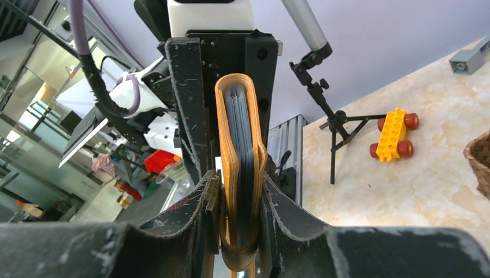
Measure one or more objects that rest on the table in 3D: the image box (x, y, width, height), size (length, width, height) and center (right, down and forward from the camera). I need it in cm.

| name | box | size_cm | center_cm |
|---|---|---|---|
| yellow toy car | [370, 108, 50, 54] | [10.2, 6.0, 3.1] | [26.3, -0.2, 43.3] |

